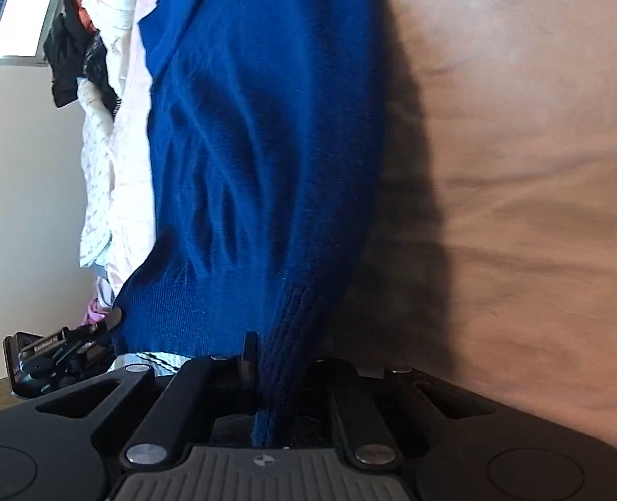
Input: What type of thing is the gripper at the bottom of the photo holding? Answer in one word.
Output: Garment
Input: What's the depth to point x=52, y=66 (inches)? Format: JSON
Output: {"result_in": 43.4}
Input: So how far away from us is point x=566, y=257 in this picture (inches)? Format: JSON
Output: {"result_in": 3.8}
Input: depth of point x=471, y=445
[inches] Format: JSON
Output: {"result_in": 2.3}
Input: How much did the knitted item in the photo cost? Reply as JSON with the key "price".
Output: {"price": "can't tell from the photo"}
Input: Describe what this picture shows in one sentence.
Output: A black gripper is pinching the edge of a blue knitted garment lying on an orange-brown cloth surface, with another gripper at the left and more fabric in the background.
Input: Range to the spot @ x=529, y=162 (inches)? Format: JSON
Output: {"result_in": 4.1}
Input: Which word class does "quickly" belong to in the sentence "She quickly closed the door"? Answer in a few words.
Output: It's an adverb
